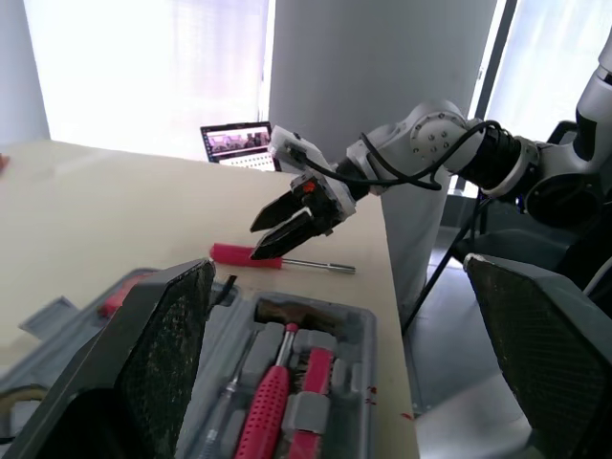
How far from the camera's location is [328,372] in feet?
0.890

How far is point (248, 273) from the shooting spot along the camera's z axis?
41.0cm

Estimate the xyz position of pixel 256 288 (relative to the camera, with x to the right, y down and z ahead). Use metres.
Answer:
(-0.053, 0.058, 0.385)

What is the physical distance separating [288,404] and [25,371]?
0.586 feet

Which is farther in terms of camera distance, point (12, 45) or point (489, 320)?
point (12, 45)

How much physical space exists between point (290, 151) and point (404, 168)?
0.384 feet

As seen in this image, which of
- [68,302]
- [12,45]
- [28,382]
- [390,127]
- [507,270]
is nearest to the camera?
[507,270]

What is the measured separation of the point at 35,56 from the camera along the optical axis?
0.852 m

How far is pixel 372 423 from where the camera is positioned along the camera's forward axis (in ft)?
0.771

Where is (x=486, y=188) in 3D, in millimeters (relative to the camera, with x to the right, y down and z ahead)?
(188, -45, 397)

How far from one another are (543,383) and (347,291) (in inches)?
12.92

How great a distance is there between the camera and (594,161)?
13.07 inches

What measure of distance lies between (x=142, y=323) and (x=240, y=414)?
204mm

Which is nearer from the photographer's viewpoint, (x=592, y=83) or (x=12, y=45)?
(x=592, y=83)

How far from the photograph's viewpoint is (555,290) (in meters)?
0.072

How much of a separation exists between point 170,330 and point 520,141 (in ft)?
1.304

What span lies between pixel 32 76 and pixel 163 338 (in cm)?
106.8

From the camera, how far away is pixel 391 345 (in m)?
0.329

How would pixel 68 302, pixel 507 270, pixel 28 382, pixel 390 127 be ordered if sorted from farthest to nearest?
pixel 390 127, pixel 68 302, pixel 28 382, pixel 507 270

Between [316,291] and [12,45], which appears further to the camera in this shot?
[12,45]

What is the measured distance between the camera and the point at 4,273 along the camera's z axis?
14.28 inches

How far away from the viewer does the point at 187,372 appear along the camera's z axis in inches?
3.20

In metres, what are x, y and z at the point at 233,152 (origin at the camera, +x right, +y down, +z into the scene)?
(-0.220, -0.231, 1.098)
